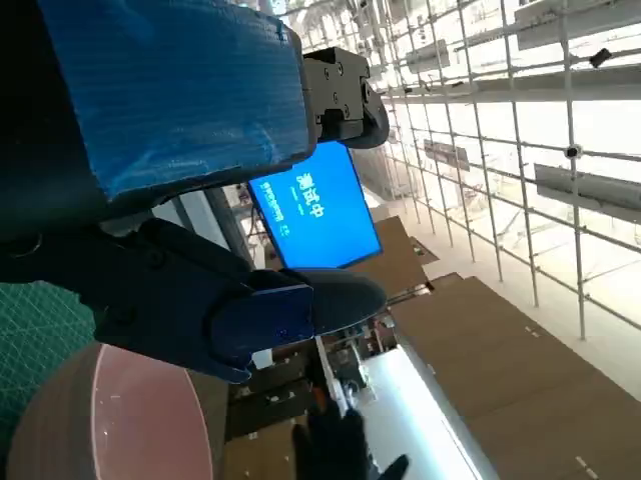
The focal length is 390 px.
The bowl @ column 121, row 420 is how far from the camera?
0.32 metres.

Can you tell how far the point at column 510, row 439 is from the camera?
1.97 metres.

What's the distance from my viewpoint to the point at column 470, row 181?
4.48 metres.

